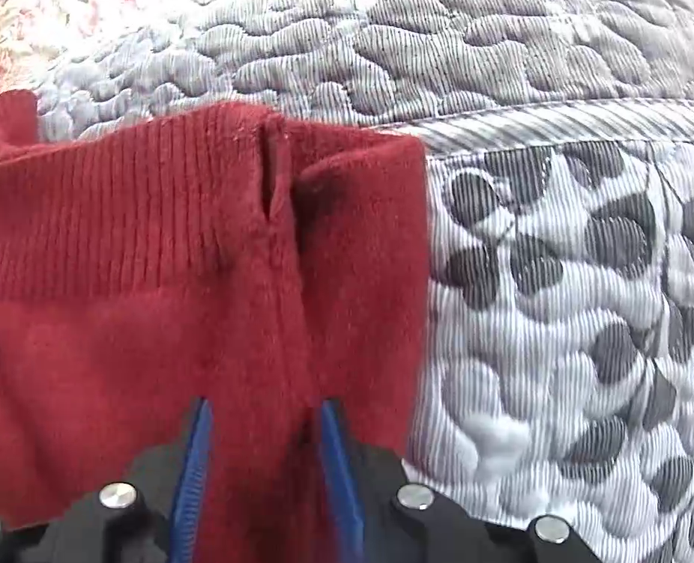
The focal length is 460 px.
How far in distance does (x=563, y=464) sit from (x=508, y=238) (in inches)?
2.93

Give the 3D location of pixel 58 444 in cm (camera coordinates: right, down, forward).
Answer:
(-11.3, 6.5, 15.1)

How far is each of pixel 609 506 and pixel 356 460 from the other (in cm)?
10.3

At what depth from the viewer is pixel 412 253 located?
5.76 inches

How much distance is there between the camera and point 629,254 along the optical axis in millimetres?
128

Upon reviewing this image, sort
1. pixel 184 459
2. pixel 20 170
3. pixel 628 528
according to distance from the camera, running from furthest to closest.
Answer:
1. pixel 20 170
2. pixel 628 528
3. pixel 184 459

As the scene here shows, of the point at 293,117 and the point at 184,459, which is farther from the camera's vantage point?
the point at 293,117

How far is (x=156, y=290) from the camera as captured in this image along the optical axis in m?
0.16

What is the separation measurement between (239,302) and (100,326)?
0.06 m

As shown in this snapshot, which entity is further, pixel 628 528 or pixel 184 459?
pixel 628 528

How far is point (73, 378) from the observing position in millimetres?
157

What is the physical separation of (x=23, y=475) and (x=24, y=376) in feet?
0.17

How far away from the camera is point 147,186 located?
0.533 feet

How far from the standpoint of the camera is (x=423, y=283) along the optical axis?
148mm

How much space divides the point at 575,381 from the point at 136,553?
12.8 centimetres

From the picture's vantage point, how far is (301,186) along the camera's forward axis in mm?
151

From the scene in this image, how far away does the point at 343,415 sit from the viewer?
11.1 cm

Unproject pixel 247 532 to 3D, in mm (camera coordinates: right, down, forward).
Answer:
(-29, 79, 129)

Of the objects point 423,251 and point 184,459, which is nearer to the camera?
point 184,459

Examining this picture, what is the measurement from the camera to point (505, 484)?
13.5 cm

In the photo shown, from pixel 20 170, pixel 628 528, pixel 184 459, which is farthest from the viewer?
pixel 20 170

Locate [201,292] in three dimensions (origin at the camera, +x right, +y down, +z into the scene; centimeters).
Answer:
(-5.0, 0.4, 15.4)

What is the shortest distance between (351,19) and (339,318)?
0.399 ft
